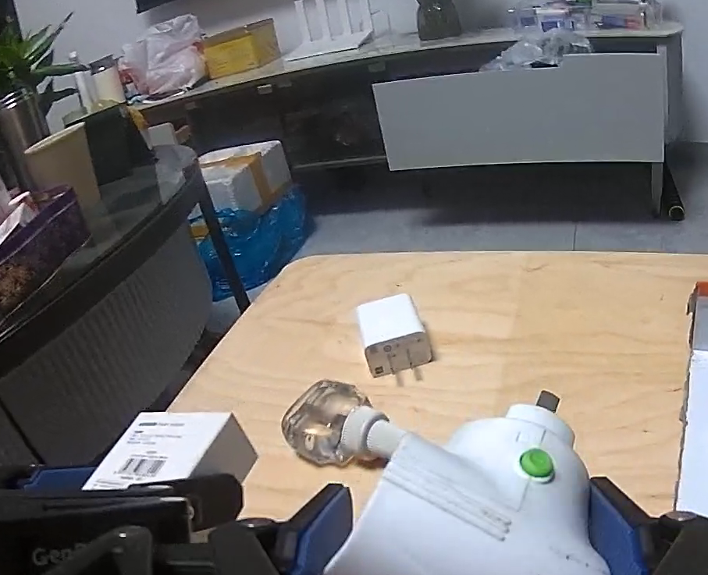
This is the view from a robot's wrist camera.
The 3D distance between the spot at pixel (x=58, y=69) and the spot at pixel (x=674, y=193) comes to 1.305m.
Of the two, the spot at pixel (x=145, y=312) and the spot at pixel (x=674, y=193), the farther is the spot at pixel (x=674, y=193).
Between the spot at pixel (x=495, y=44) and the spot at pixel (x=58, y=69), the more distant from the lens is the spot at pixel (x=495, y=44).
